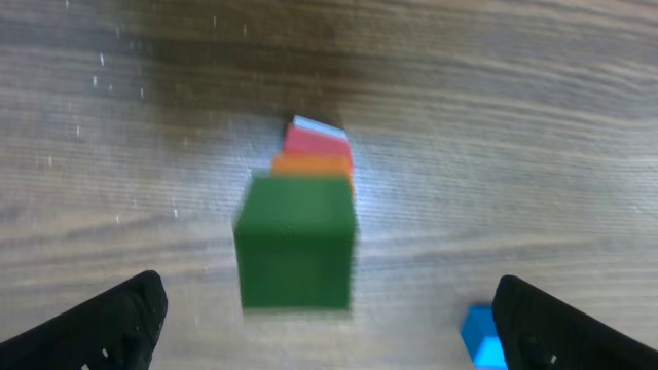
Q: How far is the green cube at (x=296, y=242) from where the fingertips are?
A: About 3.3 cm straight-line.
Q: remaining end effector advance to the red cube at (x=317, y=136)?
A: Around 6.9 cm forward.
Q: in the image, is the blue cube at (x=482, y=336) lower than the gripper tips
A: Yes.
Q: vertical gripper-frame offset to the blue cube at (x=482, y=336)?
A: I'd say 10.4 cm down.
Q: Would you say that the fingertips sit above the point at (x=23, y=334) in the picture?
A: Yes.
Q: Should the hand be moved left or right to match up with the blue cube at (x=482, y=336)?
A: Right, as far as I can tell.
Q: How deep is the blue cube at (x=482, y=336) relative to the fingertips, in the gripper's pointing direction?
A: Close to 6.7 cm.
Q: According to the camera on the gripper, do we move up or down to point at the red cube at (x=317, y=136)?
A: In the picture, up.
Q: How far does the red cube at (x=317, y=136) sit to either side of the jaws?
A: 0.6 cm to the left.
